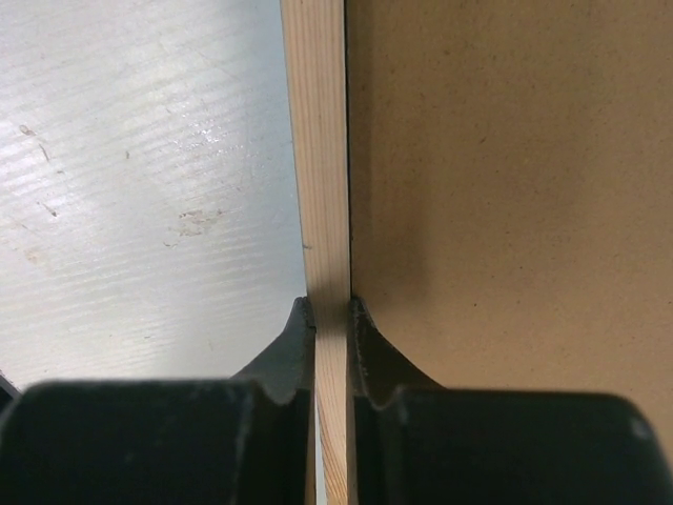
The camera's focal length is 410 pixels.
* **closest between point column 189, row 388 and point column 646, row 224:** point column 189, row 388
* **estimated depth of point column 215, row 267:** 15 centimeters
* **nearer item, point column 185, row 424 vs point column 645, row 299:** point column 185, row 424
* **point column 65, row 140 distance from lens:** 12 centimeters
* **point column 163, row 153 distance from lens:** 13 centimeters
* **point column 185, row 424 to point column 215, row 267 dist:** 12 centimeters
